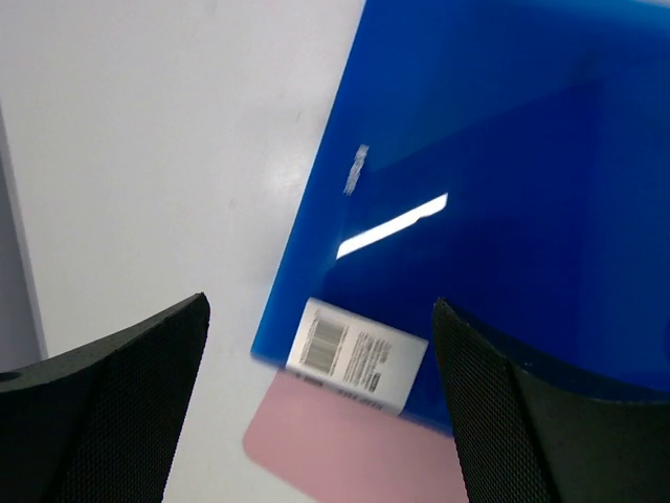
will need to grip the white barcode sticker, how wide is it
(in cm) Spell it out.
Five centimetres.
How long is the white barcode sticker (cm)? Spell it out.
Seven centimetres.
Estimate depth: the blue binder. (in cm) Spell it out.
Twenty-one centimetres.
